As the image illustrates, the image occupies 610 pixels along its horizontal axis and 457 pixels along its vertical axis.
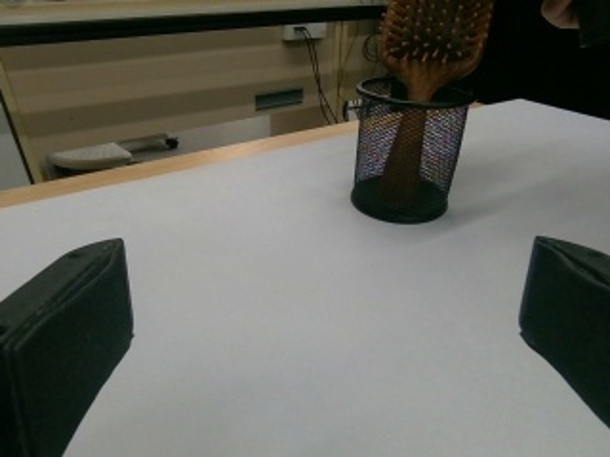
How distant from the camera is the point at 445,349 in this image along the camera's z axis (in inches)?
8.92

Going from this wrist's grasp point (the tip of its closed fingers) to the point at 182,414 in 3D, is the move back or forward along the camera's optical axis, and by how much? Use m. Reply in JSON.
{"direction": "forward", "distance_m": 0.074}

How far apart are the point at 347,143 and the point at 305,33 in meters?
1.208

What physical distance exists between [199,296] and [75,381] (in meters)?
0.194

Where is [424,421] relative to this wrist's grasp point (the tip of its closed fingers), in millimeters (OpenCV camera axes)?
(51, 80, 76)

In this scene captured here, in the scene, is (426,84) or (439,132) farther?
(426,84)

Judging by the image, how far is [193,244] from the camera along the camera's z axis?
30.9 centimetres

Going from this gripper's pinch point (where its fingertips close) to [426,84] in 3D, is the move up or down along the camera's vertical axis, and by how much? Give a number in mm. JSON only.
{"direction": "up", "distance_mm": 123}

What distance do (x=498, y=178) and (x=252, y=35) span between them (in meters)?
1.258

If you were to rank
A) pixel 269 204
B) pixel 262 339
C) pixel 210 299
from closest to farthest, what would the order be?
pixel 262 339, pixel 210 299, pixel 269 204

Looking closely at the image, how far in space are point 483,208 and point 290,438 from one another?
0.876 feet

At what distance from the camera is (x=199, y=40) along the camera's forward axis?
135.6 cm

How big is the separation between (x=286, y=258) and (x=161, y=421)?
0.141m

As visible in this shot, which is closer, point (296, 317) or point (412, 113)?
point (296, 317)

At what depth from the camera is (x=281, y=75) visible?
1574 mm

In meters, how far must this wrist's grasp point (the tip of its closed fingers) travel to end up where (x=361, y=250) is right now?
0.197

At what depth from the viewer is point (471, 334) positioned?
0.237 metres

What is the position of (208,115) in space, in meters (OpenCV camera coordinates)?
(-0.357, -0.418, 1.508)

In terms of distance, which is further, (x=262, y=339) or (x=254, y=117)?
(x=254, y=117)

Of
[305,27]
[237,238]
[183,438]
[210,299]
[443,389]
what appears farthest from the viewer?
[305,27]

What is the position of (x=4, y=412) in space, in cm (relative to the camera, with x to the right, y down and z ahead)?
(-4.2, 2.5, 5.4)

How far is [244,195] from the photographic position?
0.381 m

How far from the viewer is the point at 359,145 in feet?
1.118

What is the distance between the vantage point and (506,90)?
1.160 metres

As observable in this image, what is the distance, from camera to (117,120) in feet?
4.406

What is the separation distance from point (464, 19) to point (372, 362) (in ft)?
0.854

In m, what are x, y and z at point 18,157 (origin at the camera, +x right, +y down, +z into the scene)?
(-0.867, -0.216, 1.193)
